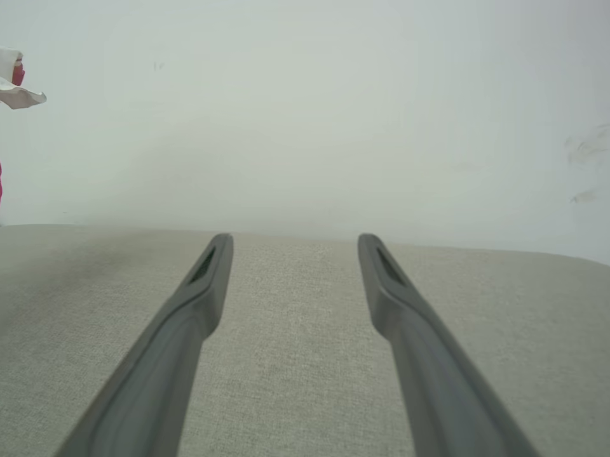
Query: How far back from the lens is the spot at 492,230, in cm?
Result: ~59.4 cm.
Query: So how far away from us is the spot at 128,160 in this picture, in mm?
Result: ~654 mm.
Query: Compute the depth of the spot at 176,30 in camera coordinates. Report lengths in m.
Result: ~0.518 m.
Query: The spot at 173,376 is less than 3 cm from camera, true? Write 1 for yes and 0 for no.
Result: 0
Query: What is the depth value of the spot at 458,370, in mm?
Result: ~64 mm.
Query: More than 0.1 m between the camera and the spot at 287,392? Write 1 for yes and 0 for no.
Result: 1
